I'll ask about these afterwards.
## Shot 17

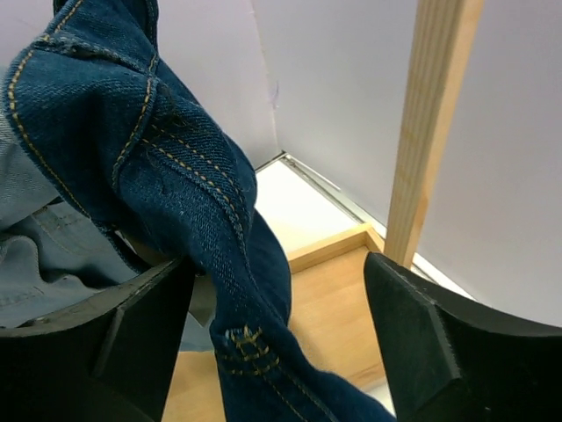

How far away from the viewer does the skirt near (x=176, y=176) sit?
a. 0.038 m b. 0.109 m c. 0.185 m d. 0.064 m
b.
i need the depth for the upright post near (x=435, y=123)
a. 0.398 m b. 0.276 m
b.
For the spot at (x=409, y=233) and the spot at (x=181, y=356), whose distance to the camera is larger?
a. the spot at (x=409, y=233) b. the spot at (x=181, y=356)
b.
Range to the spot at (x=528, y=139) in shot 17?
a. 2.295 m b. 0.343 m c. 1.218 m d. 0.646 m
b.
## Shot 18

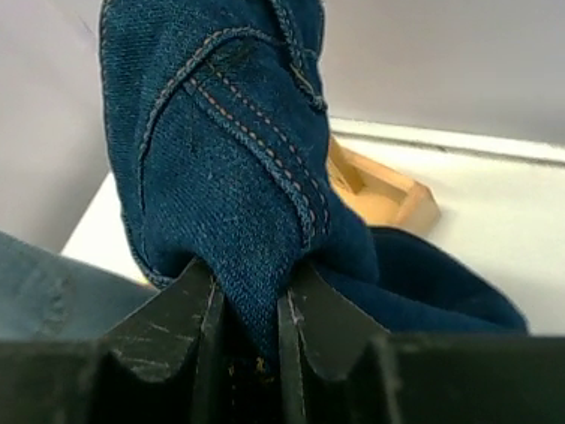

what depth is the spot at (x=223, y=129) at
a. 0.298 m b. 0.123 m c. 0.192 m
b.
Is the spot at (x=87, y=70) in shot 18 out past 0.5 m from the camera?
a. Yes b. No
a.
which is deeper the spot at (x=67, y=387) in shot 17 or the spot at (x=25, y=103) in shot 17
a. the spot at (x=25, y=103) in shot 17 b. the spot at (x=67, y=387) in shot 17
a.
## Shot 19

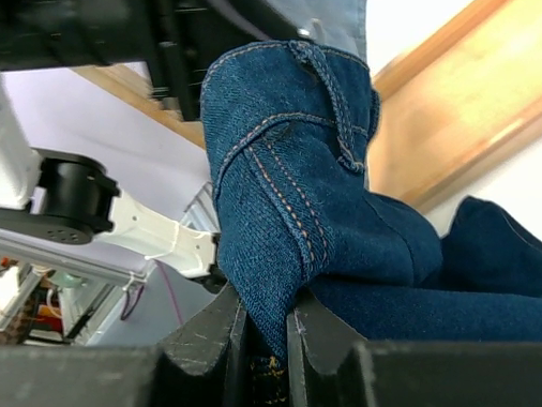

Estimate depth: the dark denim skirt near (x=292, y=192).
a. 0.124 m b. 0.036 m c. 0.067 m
a.
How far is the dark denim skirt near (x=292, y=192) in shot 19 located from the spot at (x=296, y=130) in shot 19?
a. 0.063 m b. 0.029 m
b.
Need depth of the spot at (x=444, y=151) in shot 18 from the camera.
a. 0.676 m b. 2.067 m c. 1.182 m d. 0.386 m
a.
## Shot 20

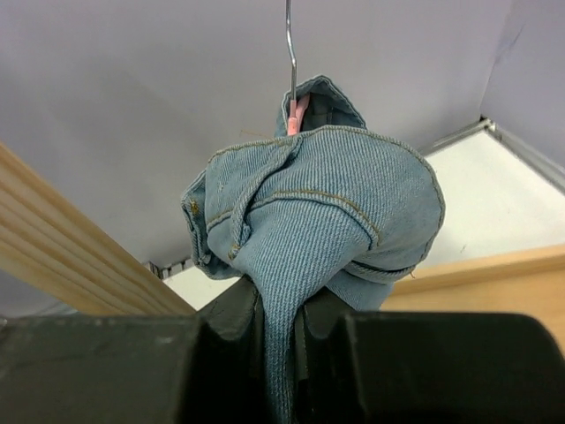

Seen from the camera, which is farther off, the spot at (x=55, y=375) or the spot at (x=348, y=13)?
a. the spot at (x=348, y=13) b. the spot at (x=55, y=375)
a.
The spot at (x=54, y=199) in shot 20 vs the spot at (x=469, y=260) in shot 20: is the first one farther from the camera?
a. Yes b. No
b.
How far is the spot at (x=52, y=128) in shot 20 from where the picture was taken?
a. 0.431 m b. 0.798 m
a.
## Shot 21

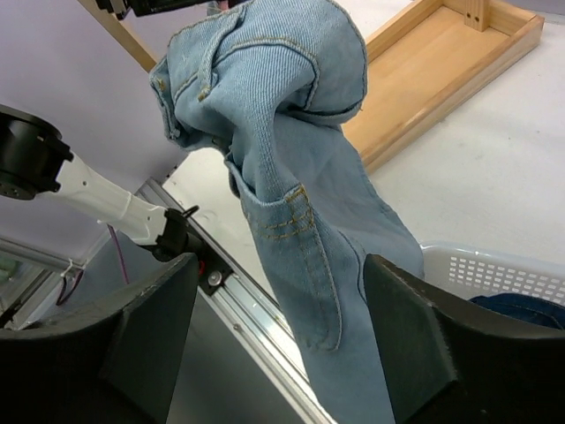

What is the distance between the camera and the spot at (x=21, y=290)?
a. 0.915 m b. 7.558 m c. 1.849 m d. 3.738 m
a.
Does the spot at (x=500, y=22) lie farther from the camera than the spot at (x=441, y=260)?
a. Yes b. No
a.
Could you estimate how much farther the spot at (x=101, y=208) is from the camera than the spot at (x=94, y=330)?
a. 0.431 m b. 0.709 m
a.
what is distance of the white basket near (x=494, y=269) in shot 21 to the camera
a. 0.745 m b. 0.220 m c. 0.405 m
c.
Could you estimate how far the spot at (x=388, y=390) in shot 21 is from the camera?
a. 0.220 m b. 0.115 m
b.
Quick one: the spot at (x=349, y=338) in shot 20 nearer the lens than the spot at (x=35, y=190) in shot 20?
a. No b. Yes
b.
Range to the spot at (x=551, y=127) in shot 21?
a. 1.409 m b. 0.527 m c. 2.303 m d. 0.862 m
b.
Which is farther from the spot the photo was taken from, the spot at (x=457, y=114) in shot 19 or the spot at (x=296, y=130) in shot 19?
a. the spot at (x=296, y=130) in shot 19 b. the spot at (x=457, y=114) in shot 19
b.
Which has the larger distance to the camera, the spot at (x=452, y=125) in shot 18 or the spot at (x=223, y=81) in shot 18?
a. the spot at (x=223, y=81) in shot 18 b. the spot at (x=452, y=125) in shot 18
b.
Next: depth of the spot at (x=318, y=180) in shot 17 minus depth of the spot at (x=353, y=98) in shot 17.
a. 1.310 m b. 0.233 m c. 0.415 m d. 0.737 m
b.
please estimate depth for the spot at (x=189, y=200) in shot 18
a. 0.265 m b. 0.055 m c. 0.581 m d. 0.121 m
d.
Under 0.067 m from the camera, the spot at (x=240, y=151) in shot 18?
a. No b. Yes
a.
